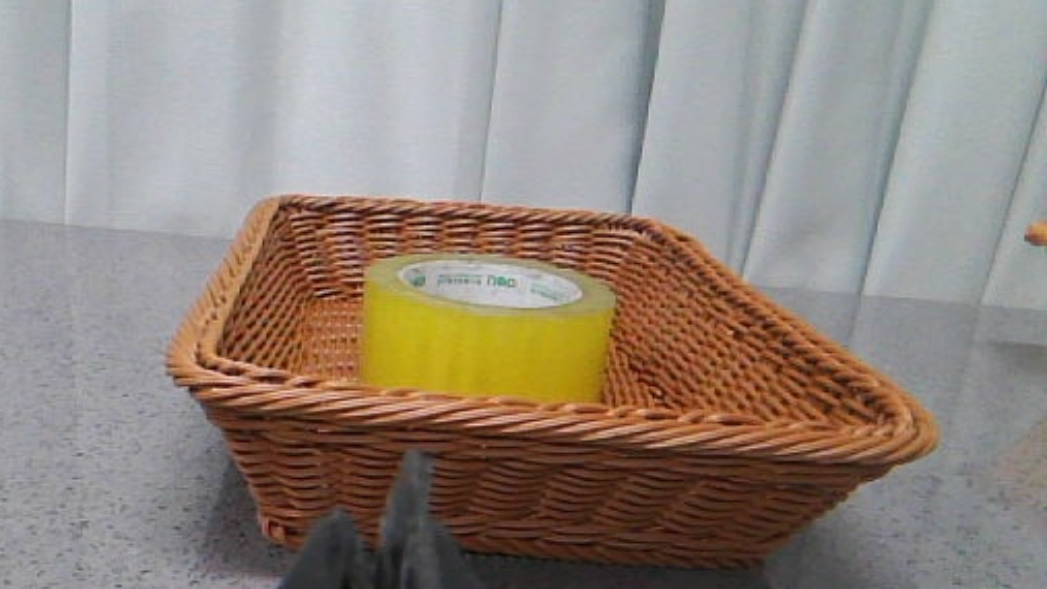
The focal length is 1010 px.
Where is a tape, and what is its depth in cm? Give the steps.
Location: (490, 325)
Opposite edges: (364, 315), (609, 337)
Size in the image = √((609 - 364)² + (337 - 315)²) = 246 px
True size ≈ 10.3 cm
Distance from the camera = focal length · true size / size in the image = 1010 · 10.3 / 246 = 42.3 cm
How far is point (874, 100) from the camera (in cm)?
75.8
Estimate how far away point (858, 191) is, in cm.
78.1
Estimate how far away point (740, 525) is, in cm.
32.6
